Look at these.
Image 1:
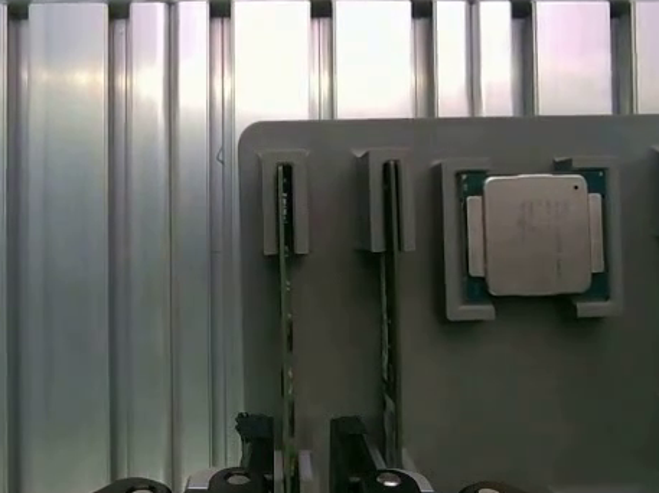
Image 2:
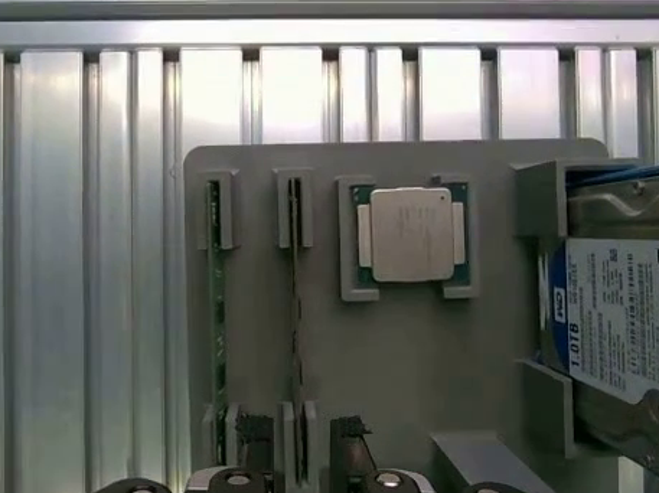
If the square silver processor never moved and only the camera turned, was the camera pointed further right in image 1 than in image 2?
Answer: no
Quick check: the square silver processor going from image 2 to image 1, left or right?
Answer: right
